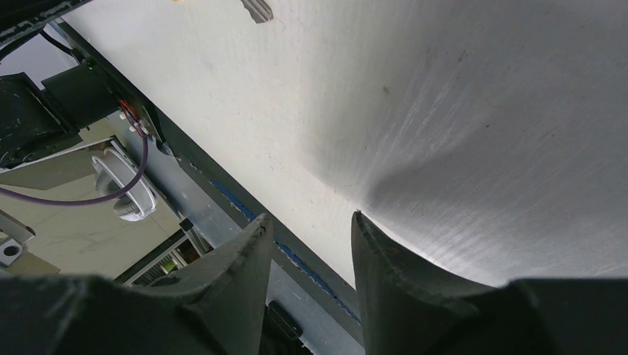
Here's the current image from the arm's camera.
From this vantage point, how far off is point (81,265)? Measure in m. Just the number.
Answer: 2.521
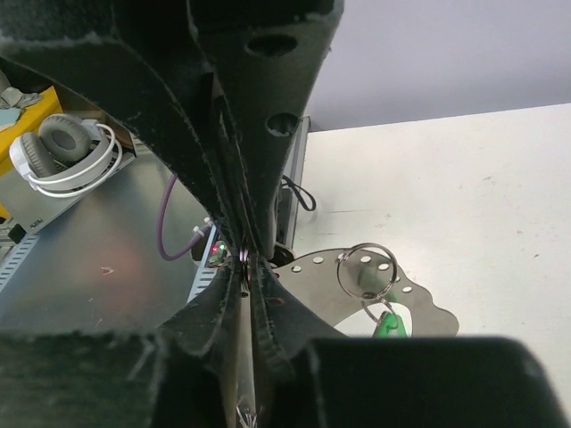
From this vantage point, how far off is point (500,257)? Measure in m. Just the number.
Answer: 0.451
